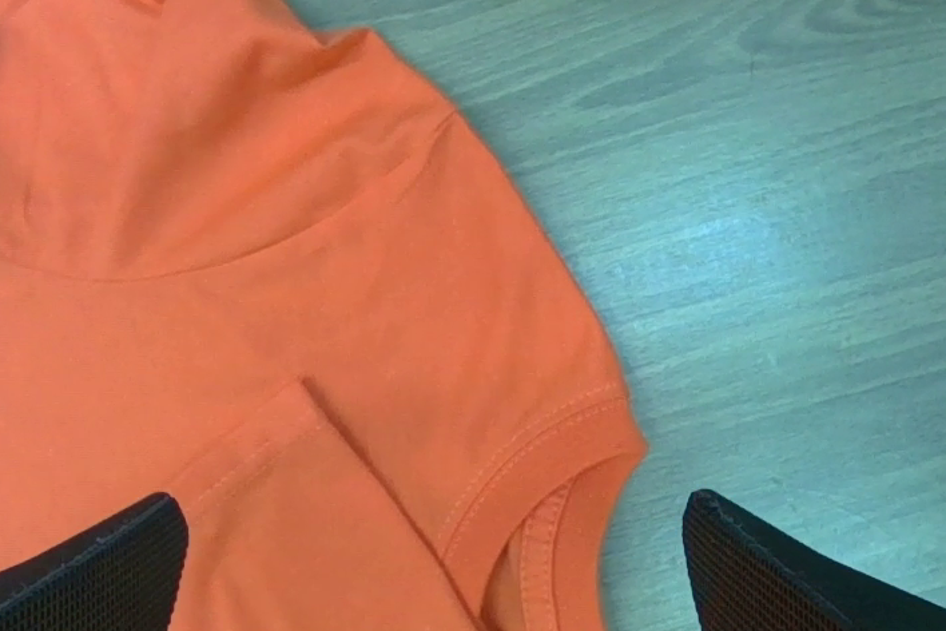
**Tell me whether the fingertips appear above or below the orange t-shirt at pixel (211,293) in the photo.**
In the photo, the fingertips are below the orange t-shirt at pixel (211,293).

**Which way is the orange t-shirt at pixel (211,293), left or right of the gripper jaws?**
It's left for the orange t-shirt at pixel (211,293).

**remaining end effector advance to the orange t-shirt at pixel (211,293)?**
6.3 inches more.

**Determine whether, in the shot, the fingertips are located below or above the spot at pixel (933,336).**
The fingertips appear below the spot at pixel (933,336) in the shot.

